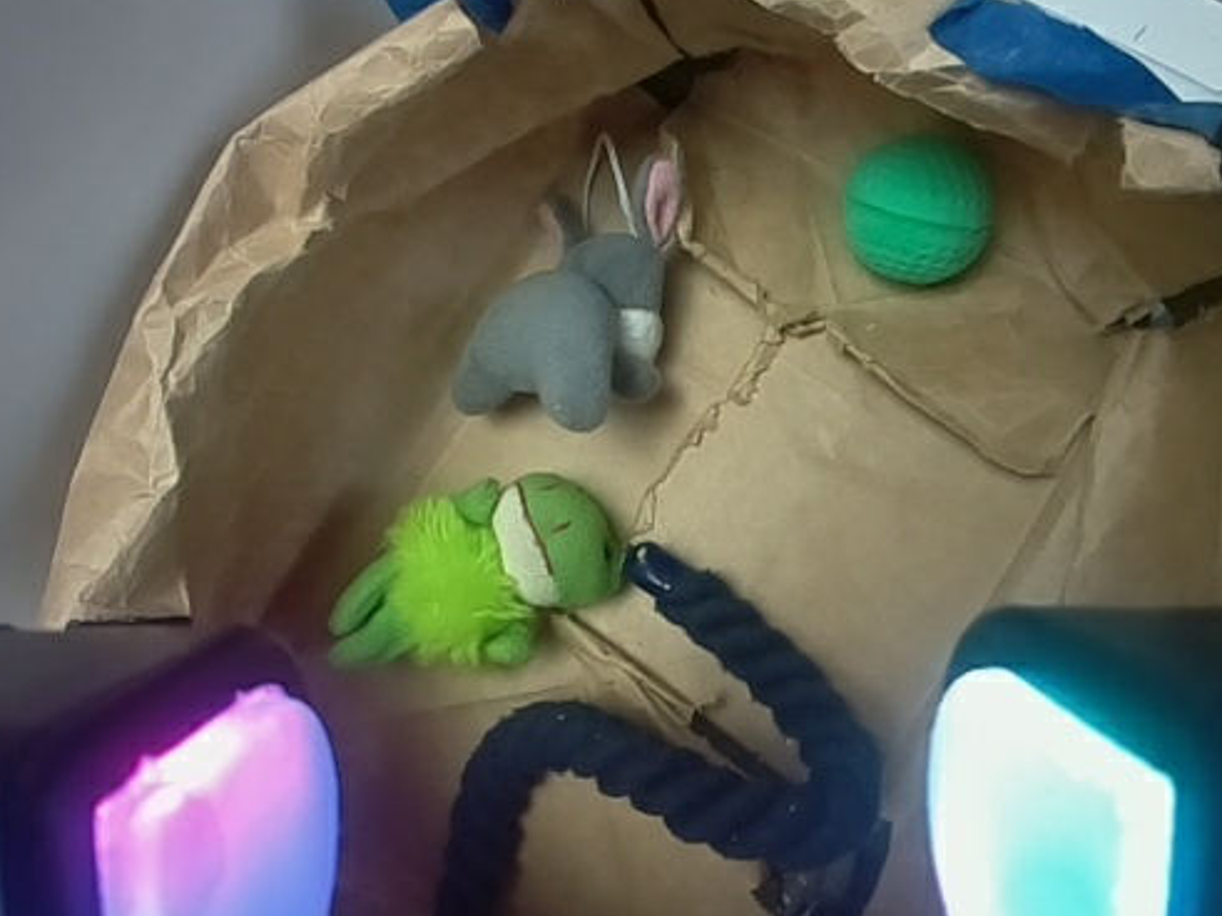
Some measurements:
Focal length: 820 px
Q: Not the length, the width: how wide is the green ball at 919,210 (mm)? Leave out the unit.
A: 38
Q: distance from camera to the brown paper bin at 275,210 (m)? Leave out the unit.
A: 0.187
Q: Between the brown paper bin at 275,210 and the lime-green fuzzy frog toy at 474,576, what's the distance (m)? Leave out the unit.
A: 0.101
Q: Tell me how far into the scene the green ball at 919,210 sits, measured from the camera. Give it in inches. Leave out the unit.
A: 8.4
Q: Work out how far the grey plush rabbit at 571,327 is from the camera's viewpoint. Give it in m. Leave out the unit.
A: 0.209
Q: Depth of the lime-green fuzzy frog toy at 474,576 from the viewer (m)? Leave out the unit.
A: 0.209
